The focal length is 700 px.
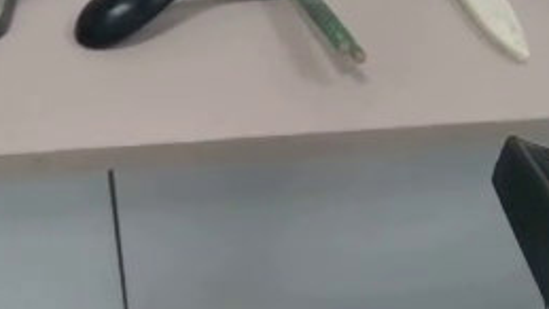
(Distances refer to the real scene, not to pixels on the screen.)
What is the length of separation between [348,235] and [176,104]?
0.166m

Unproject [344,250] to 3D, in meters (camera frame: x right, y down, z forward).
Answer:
(0.048, 0.068, 0.490)

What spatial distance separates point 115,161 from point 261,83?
95 millimetres

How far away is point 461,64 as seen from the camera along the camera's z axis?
42.8 centimetres

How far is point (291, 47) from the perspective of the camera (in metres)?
0.422

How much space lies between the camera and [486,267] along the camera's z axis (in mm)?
546

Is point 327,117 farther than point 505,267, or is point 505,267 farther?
point 505,267

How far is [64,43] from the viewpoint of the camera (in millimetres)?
402

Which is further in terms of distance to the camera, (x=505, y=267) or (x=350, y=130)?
(x=505, y=267)

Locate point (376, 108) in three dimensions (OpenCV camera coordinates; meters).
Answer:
(0.054, -0.024, 0.391)

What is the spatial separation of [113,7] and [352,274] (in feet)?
0.852

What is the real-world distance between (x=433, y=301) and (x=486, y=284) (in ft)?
0.140

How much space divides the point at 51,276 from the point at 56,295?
0.079ft

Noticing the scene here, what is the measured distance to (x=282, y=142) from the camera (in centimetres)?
37.2

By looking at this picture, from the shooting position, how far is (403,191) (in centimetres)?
44.8

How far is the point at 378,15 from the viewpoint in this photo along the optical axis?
17.94 inches

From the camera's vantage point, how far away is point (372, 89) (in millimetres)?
401

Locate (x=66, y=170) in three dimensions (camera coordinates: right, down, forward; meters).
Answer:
(-0.108, 0.008, 0.353)

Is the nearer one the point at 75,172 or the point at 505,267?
the point at 75,172

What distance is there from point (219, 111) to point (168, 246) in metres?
0.118

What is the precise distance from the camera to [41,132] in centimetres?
35.1
